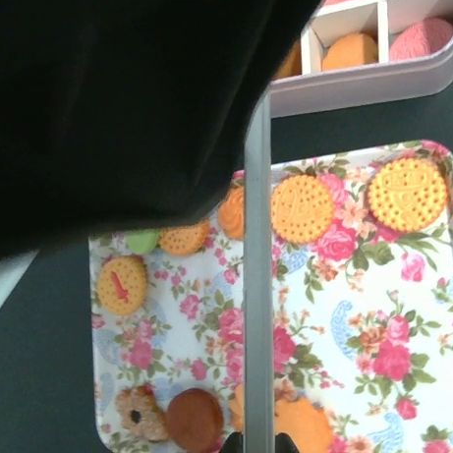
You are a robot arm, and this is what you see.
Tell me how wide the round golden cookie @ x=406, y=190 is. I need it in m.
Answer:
0.047
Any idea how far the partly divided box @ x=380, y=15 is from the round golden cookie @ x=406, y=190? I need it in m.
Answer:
0.106
